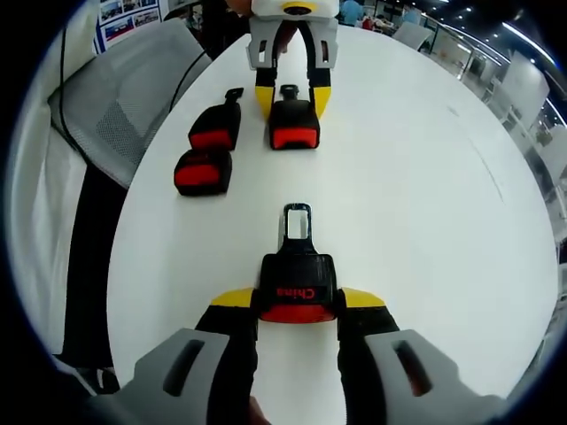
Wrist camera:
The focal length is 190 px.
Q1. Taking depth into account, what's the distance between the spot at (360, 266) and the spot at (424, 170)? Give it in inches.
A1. around 6.5 inches

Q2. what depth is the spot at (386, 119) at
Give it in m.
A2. around 0.239 meters

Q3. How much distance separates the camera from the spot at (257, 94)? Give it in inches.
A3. around 7.0 inches

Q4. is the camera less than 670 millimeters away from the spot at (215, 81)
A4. yes

